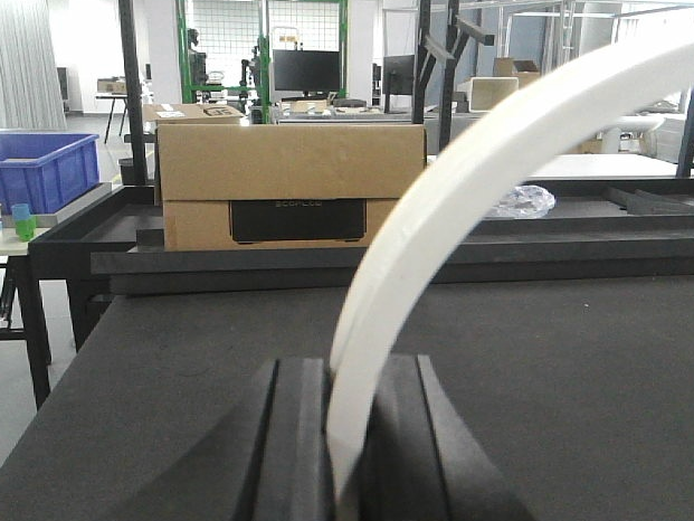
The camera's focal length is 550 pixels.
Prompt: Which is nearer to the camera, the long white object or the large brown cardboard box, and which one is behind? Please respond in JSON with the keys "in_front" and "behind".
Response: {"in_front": "long white object", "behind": "large brown cardboard box"}

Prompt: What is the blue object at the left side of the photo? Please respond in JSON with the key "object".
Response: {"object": "plastic bin"}

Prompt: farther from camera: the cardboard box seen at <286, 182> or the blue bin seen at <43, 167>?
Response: the blue bin

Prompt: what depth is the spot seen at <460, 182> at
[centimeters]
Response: 8 cm

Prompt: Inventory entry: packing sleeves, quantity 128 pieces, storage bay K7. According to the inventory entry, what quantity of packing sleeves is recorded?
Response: The recorded quantity of packing sleeves is 128 pieces.

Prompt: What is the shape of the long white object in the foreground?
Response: The long white object is curved like an arc.

